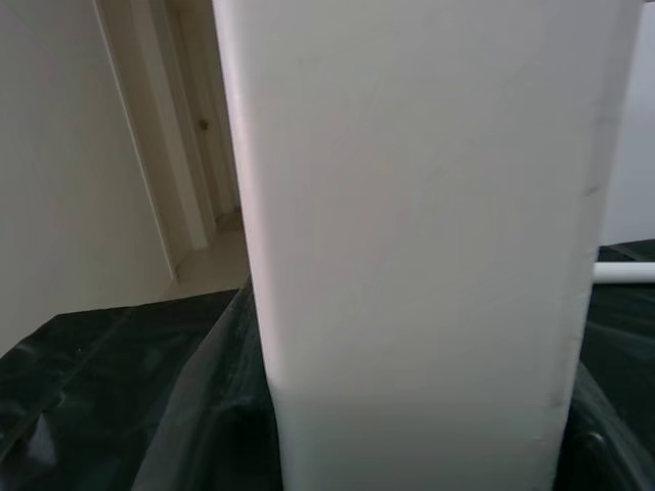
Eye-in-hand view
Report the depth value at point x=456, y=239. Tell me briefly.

About 5.3 centimetres.

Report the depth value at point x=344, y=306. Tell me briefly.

About 5.4 centimetres.

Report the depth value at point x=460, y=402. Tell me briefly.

About 5.7 centimetres.

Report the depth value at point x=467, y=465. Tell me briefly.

About 5.9 centimetres.

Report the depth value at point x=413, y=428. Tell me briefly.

About 5.8 centimetres.

